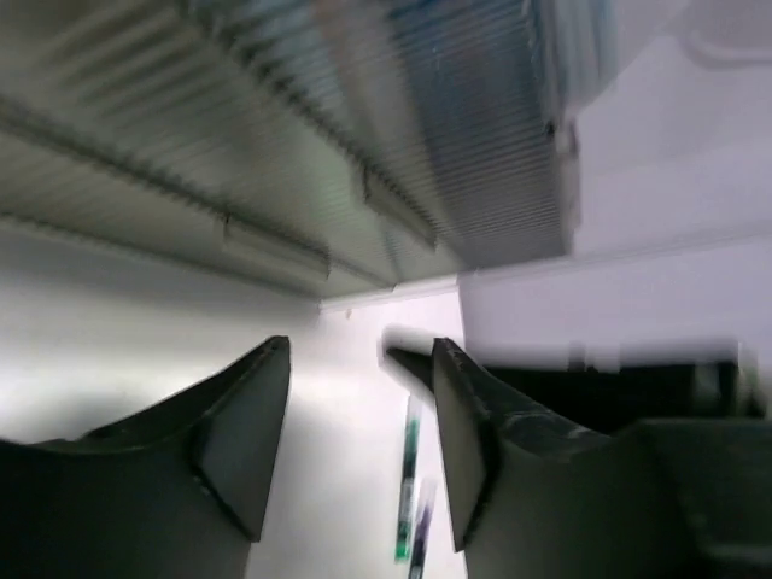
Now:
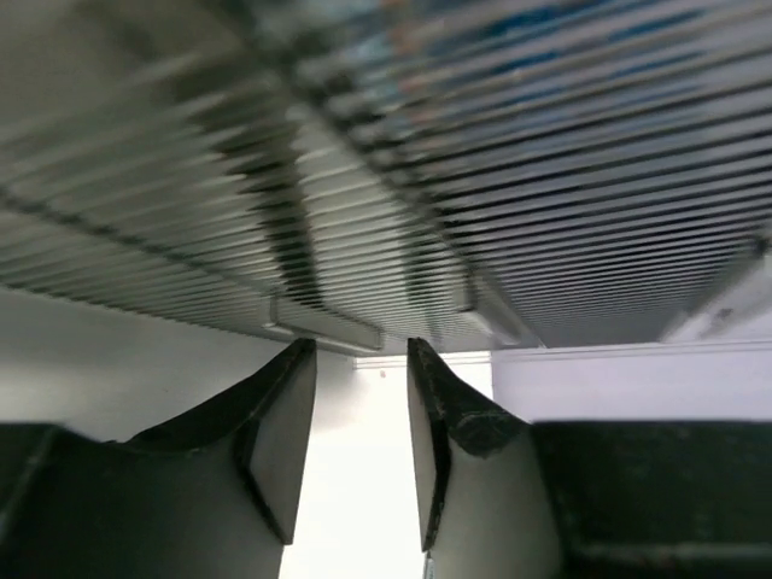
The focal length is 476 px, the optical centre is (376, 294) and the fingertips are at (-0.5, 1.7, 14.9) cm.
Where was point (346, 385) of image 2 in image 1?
[311, 330]
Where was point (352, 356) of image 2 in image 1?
[316, 302]
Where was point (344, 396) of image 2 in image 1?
[310, 336]
